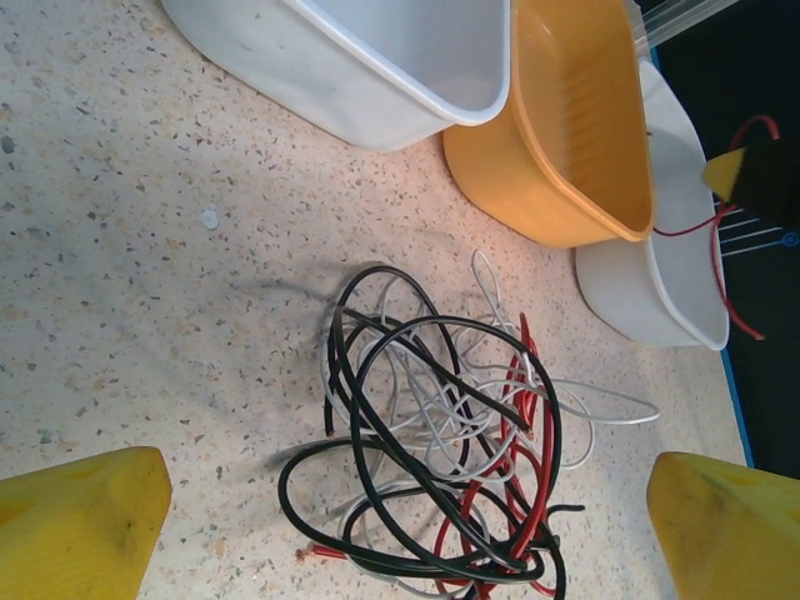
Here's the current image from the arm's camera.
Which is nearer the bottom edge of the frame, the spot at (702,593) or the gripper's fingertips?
The spot at (702,593).
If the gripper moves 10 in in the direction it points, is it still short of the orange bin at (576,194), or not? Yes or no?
No.
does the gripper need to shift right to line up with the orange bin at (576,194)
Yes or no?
Yes.
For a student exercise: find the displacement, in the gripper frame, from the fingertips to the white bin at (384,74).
Left by 0.4 in, up by 2.6 in and forward by 5.1 in.
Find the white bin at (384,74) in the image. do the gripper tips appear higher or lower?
Lower.
